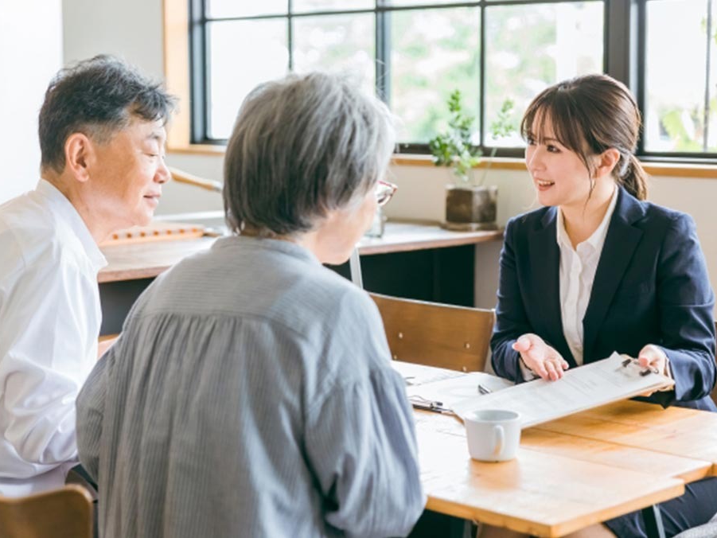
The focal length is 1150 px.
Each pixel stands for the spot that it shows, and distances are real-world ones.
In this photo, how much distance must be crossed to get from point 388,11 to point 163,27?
1242 millimetres

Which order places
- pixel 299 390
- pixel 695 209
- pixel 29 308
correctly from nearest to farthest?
pixel 299 390, pixel 29 308, pixel 695 209

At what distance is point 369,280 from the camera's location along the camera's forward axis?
4020 millimetres

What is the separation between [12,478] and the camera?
1.89m

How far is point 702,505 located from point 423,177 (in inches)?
95.0

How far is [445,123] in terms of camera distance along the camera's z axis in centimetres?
463

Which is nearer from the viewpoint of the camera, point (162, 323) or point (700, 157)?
point (162, 323)

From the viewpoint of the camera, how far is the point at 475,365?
9.03ft

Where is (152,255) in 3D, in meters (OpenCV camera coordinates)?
(-0.62, -0.04, 3.43)

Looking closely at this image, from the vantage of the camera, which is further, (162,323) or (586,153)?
(586,153)

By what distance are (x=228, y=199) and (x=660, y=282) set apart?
118 centimetres

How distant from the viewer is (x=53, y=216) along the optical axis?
1983mm

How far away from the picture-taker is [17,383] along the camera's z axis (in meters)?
1.82

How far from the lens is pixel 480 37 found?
4.41 metres

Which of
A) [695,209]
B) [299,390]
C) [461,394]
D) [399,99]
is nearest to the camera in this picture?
[299,390]

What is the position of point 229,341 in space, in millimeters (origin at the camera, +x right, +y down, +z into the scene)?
(-153, 85, 1359)

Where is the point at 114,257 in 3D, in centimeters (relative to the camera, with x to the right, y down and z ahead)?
(-72, -3, 337)

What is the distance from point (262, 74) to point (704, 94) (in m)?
2.23

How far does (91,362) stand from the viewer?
1946mm

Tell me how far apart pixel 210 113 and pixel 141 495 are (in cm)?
425

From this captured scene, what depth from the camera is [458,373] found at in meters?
2.44

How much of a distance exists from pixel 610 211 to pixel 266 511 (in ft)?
4.31

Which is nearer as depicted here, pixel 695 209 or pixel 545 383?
pixel 545 383
